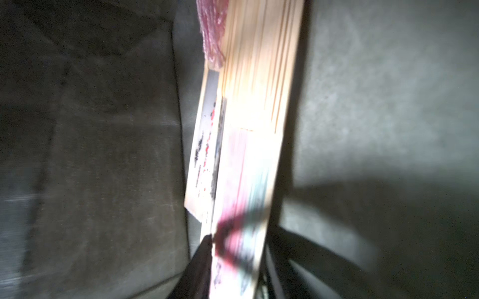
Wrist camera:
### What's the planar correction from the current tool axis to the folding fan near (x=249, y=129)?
Move 0.5 cm to the right and 5.9 cm up.

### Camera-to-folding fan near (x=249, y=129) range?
It's about 8.1 cm away.

